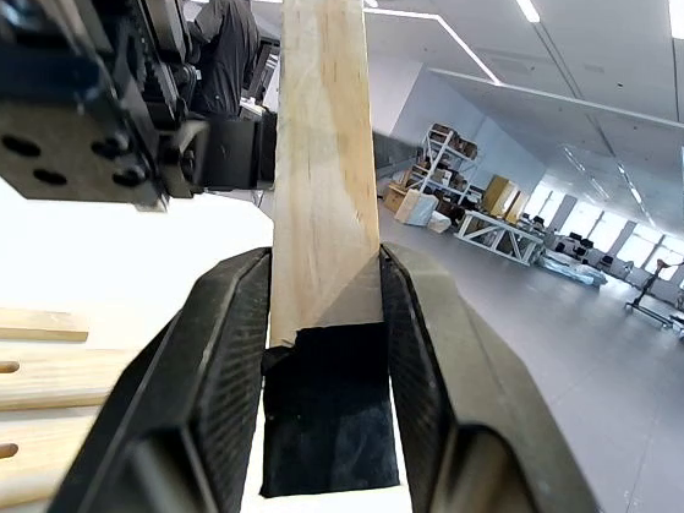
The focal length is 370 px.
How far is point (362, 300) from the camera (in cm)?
9.7
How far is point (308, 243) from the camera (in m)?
0.10
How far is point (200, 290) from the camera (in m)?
0.07
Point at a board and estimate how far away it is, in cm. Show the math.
Location: (327, 234)
Endpoints: (275, 168), (373, 168)
Size in the image = 373 - 275 = 98 px
Real size ≈ 2.9 cm
Depth = focal length · real size / size in the image = 370 · 2.9 / 98 = 10.9 cm
